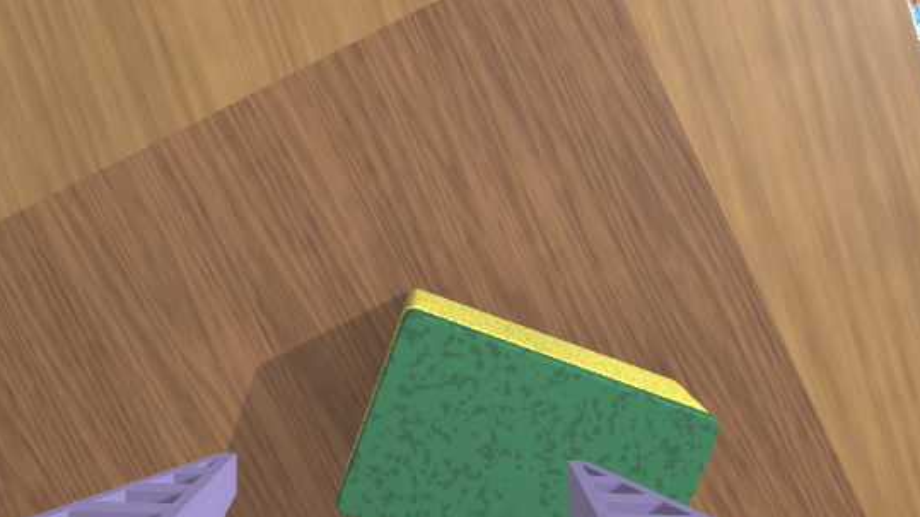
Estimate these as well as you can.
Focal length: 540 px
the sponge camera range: 18.3 cm.
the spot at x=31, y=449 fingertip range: 18.4 cm.
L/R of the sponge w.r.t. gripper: Right.
